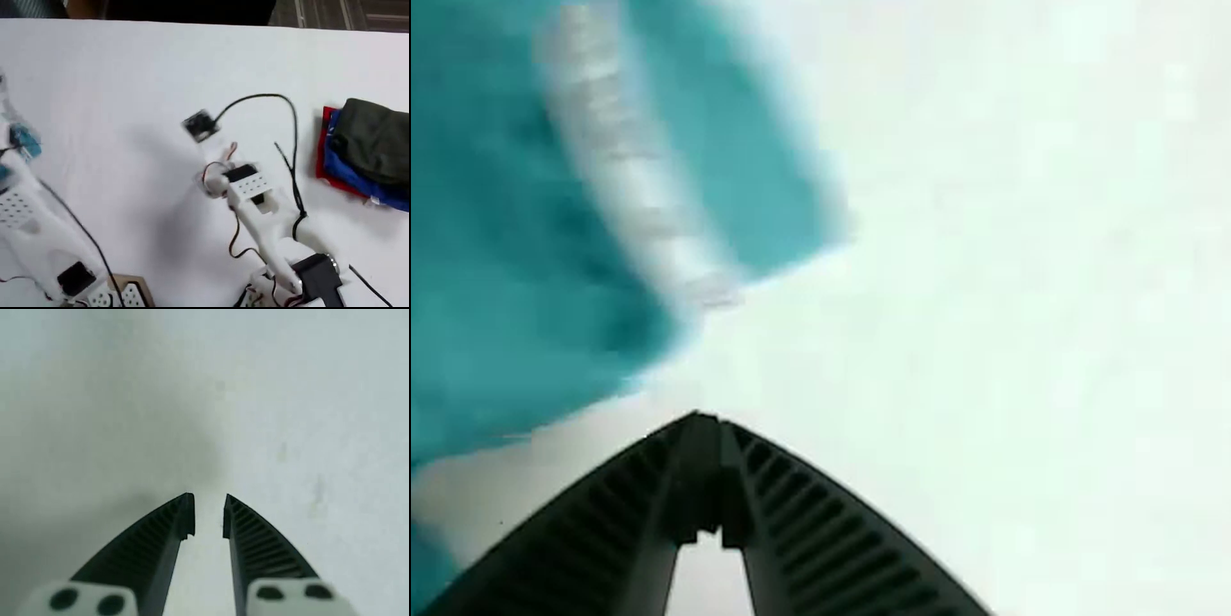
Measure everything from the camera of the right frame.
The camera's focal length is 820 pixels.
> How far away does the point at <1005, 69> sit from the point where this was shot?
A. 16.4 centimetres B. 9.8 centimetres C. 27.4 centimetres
A. 16.4 centimetres
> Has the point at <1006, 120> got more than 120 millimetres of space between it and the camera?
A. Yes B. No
A. Yes
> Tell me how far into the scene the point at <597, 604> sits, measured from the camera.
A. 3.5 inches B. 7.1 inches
A. 3.5 inches
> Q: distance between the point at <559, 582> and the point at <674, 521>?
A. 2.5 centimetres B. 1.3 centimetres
A. 2.5 centimetres
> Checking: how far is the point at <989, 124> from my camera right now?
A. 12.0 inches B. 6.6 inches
B. 6.6 inches
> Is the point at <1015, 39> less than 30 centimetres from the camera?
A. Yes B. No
A. Yes
